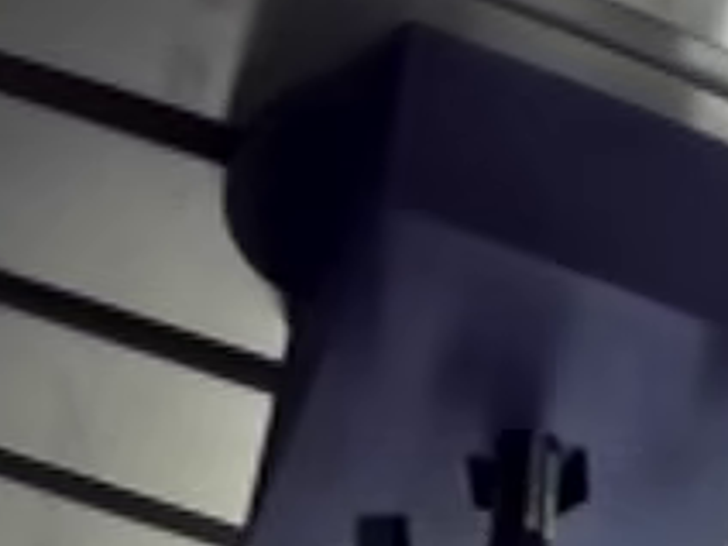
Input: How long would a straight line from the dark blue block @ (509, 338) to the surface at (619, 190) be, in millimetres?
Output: 36
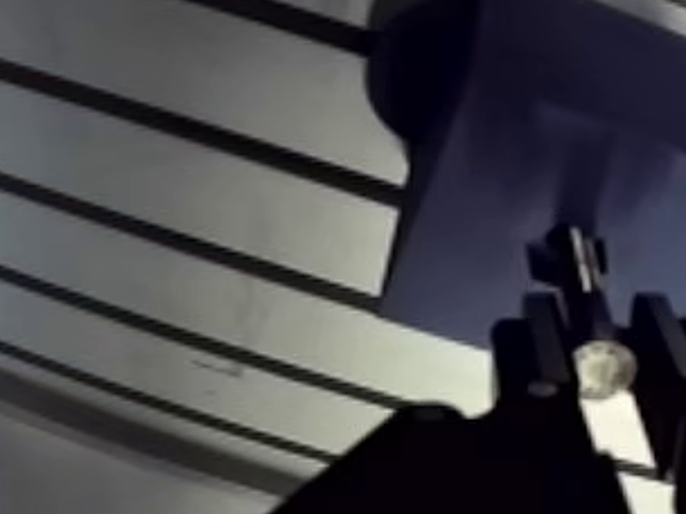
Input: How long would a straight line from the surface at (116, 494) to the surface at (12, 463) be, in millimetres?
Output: 58
